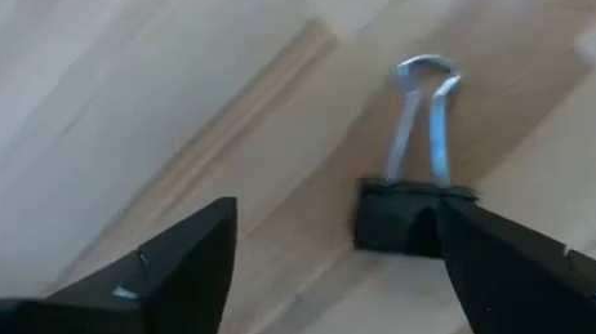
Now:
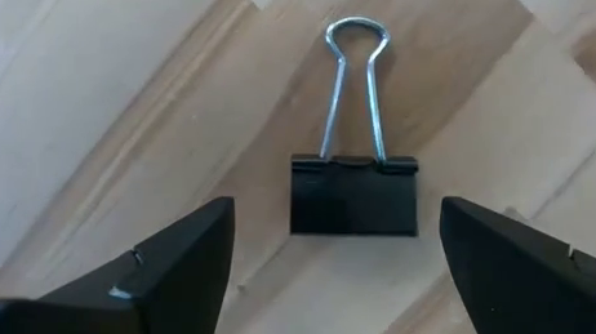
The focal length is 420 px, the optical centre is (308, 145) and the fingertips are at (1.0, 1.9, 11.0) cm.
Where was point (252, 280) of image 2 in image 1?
[308, 290]
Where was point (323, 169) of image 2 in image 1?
[386, 191]
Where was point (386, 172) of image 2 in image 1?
[446, 197]
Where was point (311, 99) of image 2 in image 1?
[380, 129]
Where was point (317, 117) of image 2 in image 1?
[386, 145]
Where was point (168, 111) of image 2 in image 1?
[251, 125]
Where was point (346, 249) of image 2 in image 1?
[403, 268]
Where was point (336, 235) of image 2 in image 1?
[394, 253]
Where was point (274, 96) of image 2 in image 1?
[347, 121]
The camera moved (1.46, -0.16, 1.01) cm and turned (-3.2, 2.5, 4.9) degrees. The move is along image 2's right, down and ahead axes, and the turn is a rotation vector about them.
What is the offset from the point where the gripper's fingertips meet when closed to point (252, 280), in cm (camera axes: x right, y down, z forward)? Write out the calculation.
Same point in image 1: (308, 290)
Lens distortion: small
With the camera's turn undone = (308, 290) rotated by (3.2, -2.5, -4.9) degrees = (301, 265)
Parallax in x = 301 - 252 = 49 px
Pixels from centre = 301 - 308 = -7 px
Depth = (focal length * move right - pixels from centre * move ahead) / parallax = (420 * 1.46 - (-7) * 1.01) / 49 = (613.2 - (-7.07)) / 49 = 620.27 / 49 = 12.7 cm
Right of the camera = (x - centre x) * depth / focal length = (252 - 308) * 12.7 / 420 = -1.7 cm
Down from the camera = (y - centre y) * depth / focal length = (280 - 145) * 12.7 / 420 = 4.1 cm
From the fingertips = (right, down, depth) - fingertips = (-1.7, 4.1, 12.7) - (1.0, 1.9, 11.0) = (-2.7, 2.2, 1.7) cm
If I closed now, would that point be between the fingertips? no
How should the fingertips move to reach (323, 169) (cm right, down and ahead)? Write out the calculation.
Same point in image 1: (386, 191)
Lens distortion: small
With the camera's turn undone = (386, 191) rotated by (3.2, -2.5, -4.9) degrees = (370, 161)
Parallax in x = 370 - 323 = 47 px
Pixels from centre = 370 - 308 = 62 px
Depth = (focal length * move right - pixels from centre * move ahead) / parallax = (420 * 1.46 - 62 * 1.01) / 47 = (613.2 - 62.62) / 47 = 550.58 / 47 = 11.7 cm
Right of the camera = (x - centre x) * depth / focal length = (323 - 308) * 11.7 / 420 = 0.4 cm
Down from the camera = (y - centre y) * depth / focal length = (169 - 145) * 11.7 / 420 = 0.7 cm
From the fingertips = (right, down, depth) - fingertips = (0.4, 0.7, 11.7) - (1.0, 1.9, 11.0) = (-0.6, -1.2, 0.7) cm
If I closed now, would that point be between the fingertips? maybe
